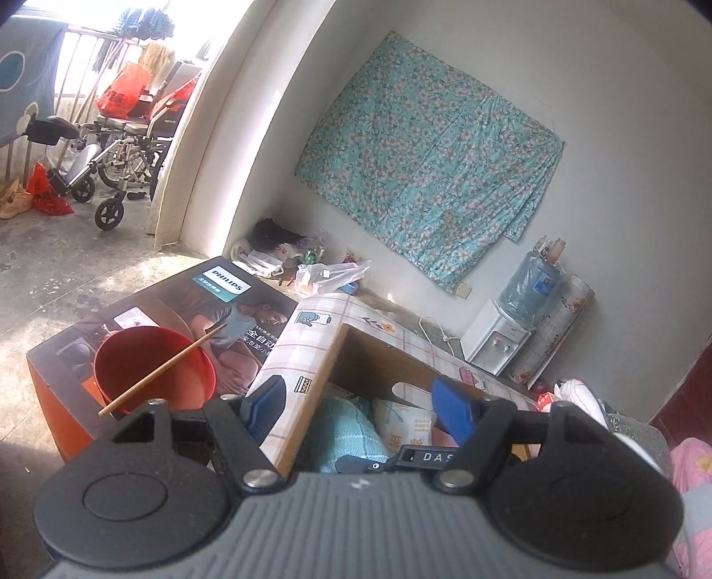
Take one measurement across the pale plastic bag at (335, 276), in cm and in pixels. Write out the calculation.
True size ≈ 36.9 cm
Endpoints: (295, 281), (365, 273)
Size in the image = √((365 - 295)² + (281 - 273)²) = 70 px
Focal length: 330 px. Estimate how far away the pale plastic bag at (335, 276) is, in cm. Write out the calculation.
Depth = focal length × true size / size in the image = 330 × 36.9 / 70 = 174.0 cm
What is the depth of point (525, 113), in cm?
152.2
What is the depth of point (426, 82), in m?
1.55
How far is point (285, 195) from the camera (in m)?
1.92
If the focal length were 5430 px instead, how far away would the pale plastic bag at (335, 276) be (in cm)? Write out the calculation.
Depth = focal length × true size / size in the image = 5430 × 36.9 / 70 = 2862.4 cm
